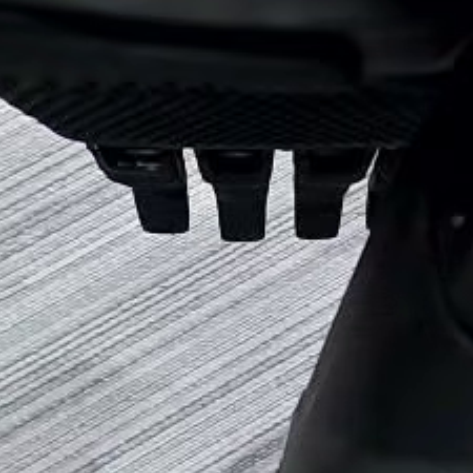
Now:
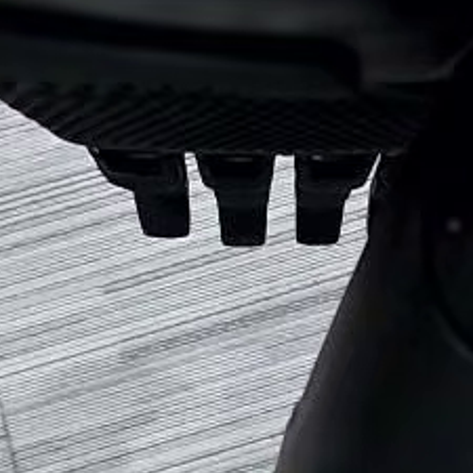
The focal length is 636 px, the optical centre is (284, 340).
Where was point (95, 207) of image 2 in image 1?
[35, 398]
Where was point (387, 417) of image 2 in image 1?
on the gripper
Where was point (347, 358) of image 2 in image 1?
on the gripper
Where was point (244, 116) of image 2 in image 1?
on the gripper
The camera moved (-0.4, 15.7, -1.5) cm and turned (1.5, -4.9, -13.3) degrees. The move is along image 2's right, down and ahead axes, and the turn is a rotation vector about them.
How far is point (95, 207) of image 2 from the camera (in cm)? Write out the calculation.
In image 1: (35, 398)
Lens distortion: small
Corrected for the turn = (35, 398) rotated by (-1.5, 4.9, 13.3) degrees = (87, 362)
Shift in y = 362 - 207 = 155 px
Pixels from centre = 362 - 340 = 22 px
Depth = (focal length · move down - pixels from centre · move ahead) / shift = (636 · 15.7 - 22 · (-1.5)) / 155 = (9985.2 - (-33)) / 155 = 10018.2 / 155 = 64.6 cm
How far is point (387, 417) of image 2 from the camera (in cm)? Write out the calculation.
In image 1: it moves with the camera, so can't triangulate
Depth ≈ 6.2 cm
